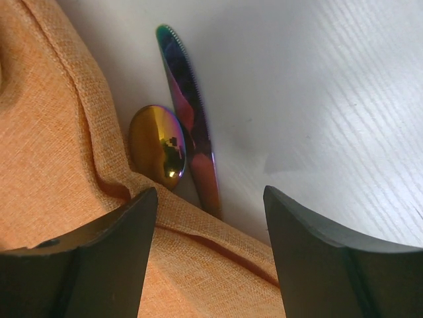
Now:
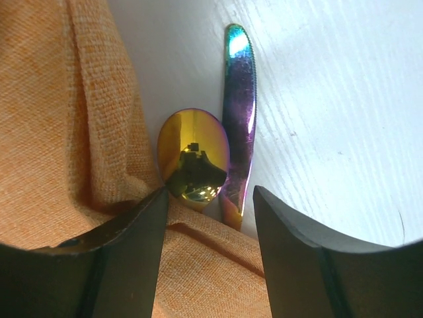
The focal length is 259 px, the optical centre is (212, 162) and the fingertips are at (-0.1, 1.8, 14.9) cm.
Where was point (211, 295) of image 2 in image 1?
[211, 285]
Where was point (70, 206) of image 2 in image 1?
[86, 188]
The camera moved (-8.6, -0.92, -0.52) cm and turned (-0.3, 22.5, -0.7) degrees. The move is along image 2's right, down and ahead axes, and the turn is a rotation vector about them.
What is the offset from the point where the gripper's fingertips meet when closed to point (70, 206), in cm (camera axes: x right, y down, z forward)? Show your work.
Match in image 1: (86, 188)
Lens distortion: small
Corrected for the turn = (86, 188) rotated by (0.3, -22.5, 0.7) degrees = (-80, 193)
Shift in x = -80 − 70 = -150 px
Pixels from centre = -80 − 212 = -292 px
Depth = (focal length × move right − pixels from centre × move ahead) / shift = (259 × (-8.6) − (-292) × (-0.52)) / (-150) = (-2227.4 − 151.84) / (-150) = -2379.24 / (-150) = 15.9 cm
Right of the camera = (x − centre x) × depth / focal length = (70 − 212) × 15.9 / 259 = -8.7 cm
Down from the camera = (y − centre y) × depth / focal length = (206 − 162) × 15.9 / 259 = 2.7 cm
From the fingertips = (right, down, depth) − fingertips = (-8.7, 2.7, 15.9) − (-0.1, 1.8, 14.9) = (-8.6, 0.9, 1.0) cm
Between the fingers? no
